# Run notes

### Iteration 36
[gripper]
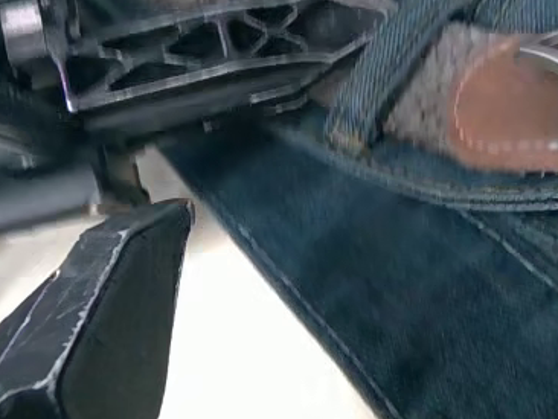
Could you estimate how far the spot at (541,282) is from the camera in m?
The camera is 0.121 meters from the spot at (541,282).

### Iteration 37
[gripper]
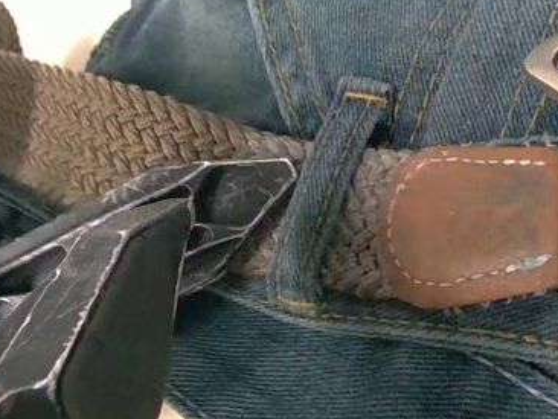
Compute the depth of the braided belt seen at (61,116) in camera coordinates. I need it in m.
0.169 meters, roughly.
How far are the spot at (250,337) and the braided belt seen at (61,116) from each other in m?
About 0.079 meters apart.
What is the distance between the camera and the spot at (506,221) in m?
It's roughly 0.110 meters from the lens.
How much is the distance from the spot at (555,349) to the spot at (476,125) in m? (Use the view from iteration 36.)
They're about 0.050 meters apart.
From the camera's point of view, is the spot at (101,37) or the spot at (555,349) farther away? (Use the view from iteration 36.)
My answer is the spot at (101,37).

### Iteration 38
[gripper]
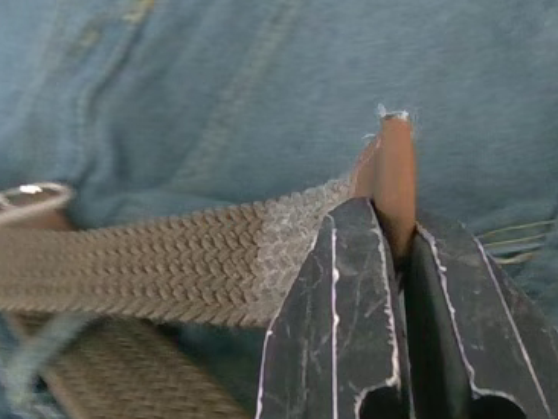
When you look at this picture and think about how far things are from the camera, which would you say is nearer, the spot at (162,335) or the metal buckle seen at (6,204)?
It looks like the spot at (162,335) is nearer.
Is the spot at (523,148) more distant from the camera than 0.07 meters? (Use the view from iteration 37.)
yes
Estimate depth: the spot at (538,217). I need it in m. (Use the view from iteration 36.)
It's 0.125 meters away.
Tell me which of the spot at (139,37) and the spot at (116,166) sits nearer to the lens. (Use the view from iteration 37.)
That's the spot at (116,166).
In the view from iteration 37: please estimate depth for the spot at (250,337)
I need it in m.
The spot at (250,337) sits about 0.151 meters away.
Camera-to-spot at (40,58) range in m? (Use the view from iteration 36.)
Depth: 0.134 meters.
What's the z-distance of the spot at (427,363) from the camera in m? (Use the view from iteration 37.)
Around 0.123 meters.
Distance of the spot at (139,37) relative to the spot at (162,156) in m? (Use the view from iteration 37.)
Just about 0.077 meters.
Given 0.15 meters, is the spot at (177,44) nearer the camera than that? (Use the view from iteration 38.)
no
